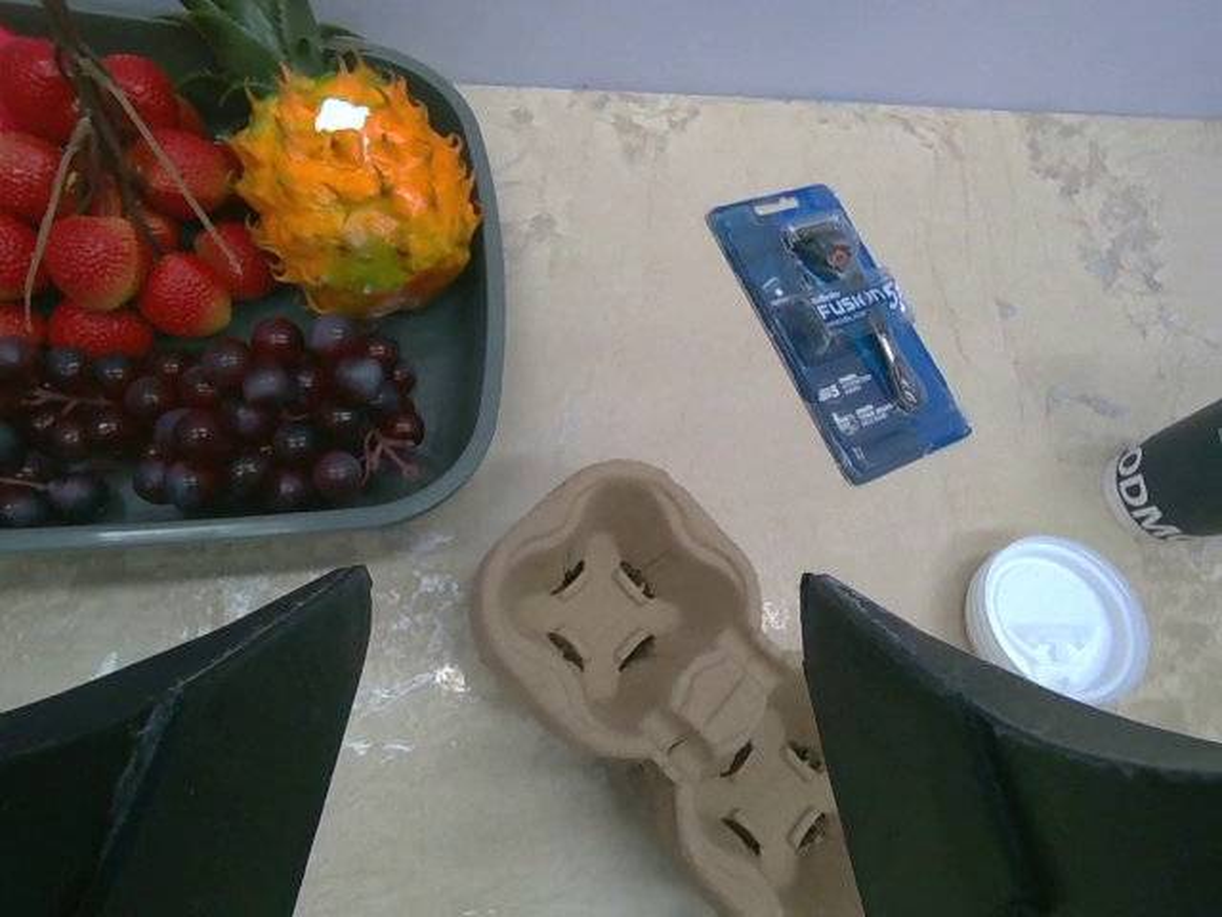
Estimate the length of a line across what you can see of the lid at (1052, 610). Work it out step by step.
Actual size ≈ 9.9 cm
Edges: (974, 575), (1148, 654)
Apparent size = √((1148 - 974)² + (654 - 575)²) = 191 px
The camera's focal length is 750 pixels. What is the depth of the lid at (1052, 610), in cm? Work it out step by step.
Depth = focal length × actual size / apparent size = 750 × 9.9 / 191 = 38.9 cm
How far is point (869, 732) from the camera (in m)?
0.106
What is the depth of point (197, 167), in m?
0.321
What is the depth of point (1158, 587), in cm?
47.5
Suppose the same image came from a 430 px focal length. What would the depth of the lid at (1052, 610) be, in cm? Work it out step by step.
Depth = focal length × actual size / apparent size = 430 × 9.9 / 191 = 22.3 cm
